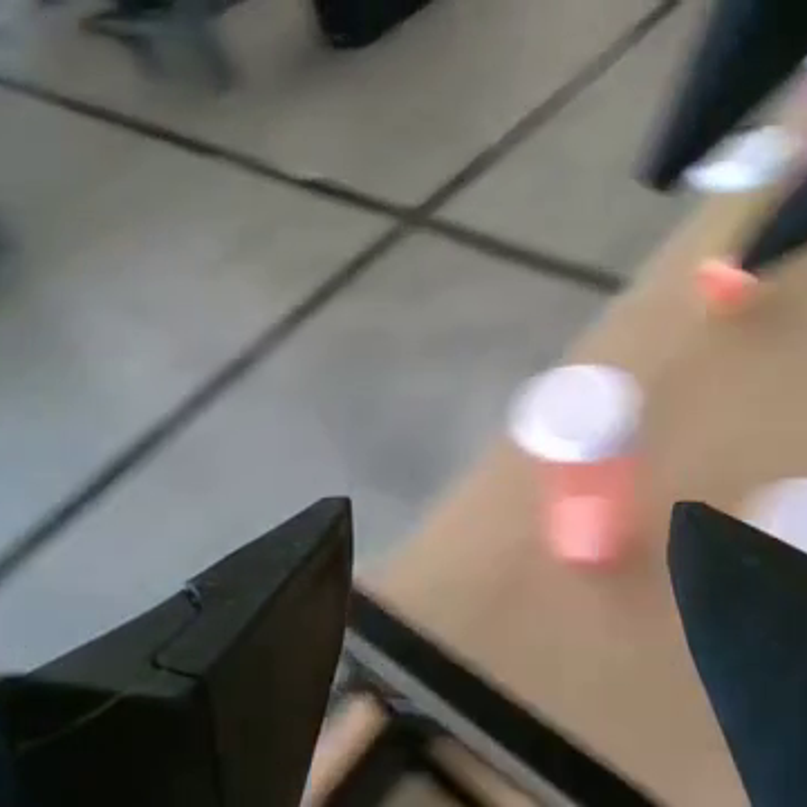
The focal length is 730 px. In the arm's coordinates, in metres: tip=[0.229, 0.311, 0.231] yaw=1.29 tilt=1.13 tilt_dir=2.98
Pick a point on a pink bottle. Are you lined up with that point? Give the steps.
Pink bottle: at (568, 402)
Where the gripper would land if lowered vertically: (595, 758)
Error right in the image ≈ 0.007 m, ignoring height (the point only appears left of the landing spot because of the viewpoint)
Error up in the image ≈ 0.072 m
Image right, in the arm's axes = (cos(yaw), sin(yaw)) = (cos(1.29), sin(1.29)) = (0.277, 0.961)
Image up, in the arm's axes = (-sin(yaw), cos(yaw)) = (-0.961, 0.277)
Move = error right × image right + error up × image up = 0.007 × (0.277, 0.961) + 0.072 × (-0.961, 0.277) = (-0.067, 0.027) m
New position = tip + move = (0.229, 0.311) + (-0.067, 0.027) = (0.162, 0.338) m
Distance to move = √((-0.067)² + 0.027²) = 0.072 m
Lined up (within 0.02 m)? 0.072 ≥ 0.02, so no
